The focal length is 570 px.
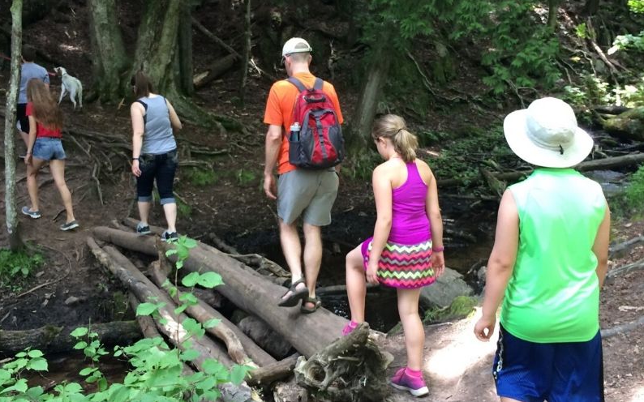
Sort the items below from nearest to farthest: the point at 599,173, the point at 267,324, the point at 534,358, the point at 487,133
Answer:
the point at 534,358
the point at 267,324
the point at 599,173
the point at 487,133

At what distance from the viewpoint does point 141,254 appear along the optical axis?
721cm

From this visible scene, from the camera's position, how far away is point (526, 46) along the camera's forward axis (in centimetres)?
787

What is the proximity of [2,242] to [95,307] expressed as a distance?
1.76m

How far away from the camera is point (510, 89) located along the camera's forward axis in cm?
1728

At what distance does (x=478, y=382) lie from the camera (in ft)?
12.9

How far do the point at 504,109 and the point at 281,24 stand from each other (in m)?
7.23

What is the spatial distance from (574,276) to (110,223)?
6870 mm

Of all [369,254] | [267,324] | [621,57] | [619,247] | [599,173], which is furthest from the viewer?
[621,57]

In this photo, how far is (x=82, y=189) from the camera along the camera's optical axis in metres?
8.59

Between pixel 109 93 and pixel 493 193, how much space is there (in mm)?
7824

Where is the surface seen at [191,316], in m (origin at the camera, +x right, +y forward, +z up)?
(-1.21, 5.29, -1.07)

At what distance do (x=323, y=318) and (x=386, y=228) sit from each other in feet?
3.72

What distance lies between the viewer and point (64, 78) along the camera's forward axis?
35.2ft

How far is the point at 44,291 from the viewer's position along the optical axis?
21.4 feet

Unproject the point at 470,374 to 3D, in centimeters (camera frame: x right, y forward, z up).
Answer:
(105, 405, -123)

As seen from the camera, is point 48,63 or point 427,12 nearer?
point 427,12

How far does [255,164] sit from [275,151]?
6.81 meters

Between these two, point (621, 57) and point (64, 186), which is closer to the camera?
point (64, 186)

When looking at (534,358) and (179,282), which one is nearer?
(534,358)

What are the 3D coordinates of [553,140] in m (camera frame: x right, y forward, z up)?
(0.99, 2.45, 0.26)

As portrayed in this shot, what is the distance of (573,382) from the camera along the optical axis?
2545 mm

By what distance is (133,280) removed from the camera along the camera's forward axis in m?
5.98
